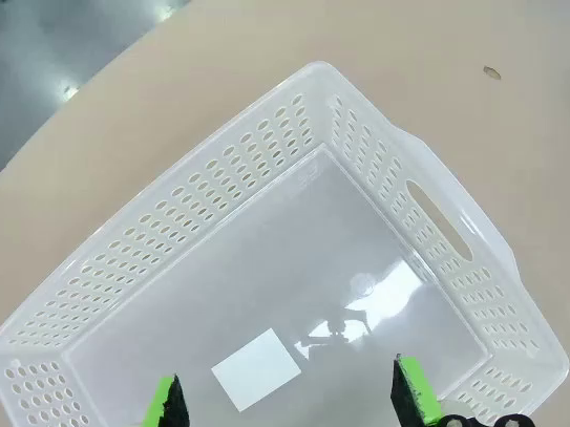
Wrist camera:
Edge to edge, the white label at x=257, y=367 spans 5.2 cm.
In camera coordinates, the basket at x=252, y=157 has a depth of 24.0 cm.
